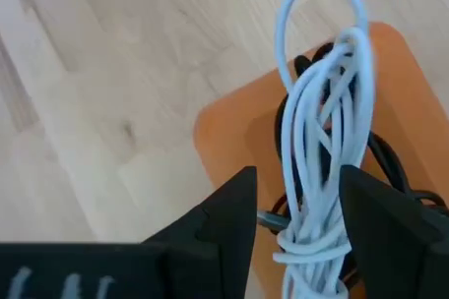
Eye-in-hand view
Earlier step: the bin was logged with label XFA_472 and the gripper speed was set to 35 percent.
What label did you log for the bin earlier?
XFA_472

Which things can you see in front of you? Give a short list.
White cable, black cable, orange mat or tray, wooden surface

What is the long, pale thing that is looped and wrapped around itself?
It is a bundled white cable or cord.

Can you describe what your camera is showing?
My dark gripper fingers are at a bundled white cable, with black cable beneath it, over a flat orange object on a light wooden surface.

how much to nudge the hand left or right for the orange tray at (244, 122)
2.6 cm left

